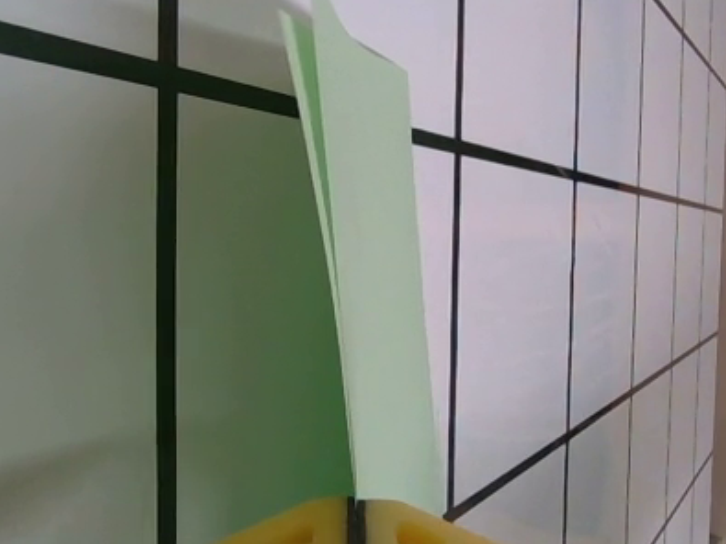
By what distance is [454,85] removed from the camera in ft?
0.63

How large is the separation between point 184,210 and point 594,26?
23.1 centimetres

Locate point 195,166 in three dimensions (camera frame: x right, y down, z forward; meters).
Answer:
(-0.027, -0.017, 0.116)

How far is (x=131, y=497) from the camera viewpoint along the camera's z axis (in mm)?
108

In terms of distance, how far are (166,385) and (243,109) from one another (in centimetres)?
4.8

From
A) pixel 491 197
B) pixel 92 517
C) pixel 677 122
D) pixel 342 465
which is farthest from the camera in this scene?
pixel 677 122

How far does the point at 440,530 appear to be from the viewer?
81 millimetres

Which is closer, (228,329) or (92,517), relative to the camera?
(92,517)

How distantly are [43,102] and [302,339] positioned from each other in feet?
0.22

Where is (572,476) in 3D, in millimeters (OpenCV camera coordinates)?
(83, 81, 290)

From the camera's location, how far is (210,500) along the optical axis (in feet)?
0.40

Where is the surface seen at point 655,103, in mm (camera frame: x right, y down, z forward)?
(153, -88, 382)

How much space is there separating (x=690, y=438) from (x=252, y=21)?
0.49 meters

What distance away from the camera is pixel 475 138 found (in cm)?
20.2

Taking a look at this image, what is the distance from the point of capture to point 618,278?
0.34 meters

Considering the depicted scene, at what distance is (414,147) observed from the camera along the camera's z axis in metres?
0.17

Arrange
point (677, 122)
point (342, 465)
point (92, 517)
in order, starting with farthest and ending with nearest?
point (677, 122), point (342, 465), point (92, 517)

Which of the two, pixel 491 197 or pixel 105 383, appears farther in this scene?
pixel 491 197

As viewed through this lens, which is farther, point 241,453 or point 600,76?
point 600,76

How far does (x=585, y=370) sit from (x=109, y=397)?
0.23 meters

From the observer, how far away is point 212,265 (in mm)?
120

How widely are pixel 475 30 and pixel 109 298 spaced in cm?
13.6

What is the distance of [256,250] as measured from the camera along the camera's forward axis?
0.424ft
